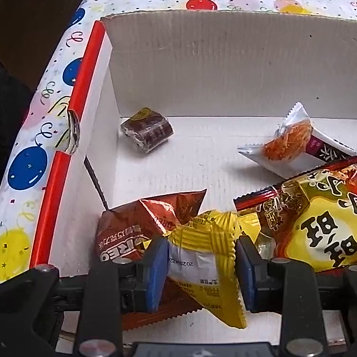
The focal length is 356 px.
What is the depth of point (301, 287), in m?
0.083
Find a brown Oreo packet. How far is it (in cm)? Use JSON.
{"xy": [129, 228], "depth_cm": 19.6}
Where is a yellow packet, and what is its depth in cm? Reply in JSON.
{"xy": [205, 251], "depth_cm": 14.4}
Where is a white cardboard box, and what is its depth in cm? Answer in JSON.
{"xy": [252, 66], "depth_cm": 27.8}
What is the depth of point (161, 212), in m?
0.208
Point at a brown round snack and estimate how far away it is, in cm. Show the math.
Position in the image: (146, 130)
Edges: (133, 114), (161, 143)
Size in the image = √((161 − 133)² + (143 − 114)²) = 40 px
True size ≈ 3.4 cm
Depth = focal length × true size ÷ size in the image = 356 × 3.4 ÷ 40 = 30.3 cm
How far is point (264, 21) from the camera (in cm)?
24.6
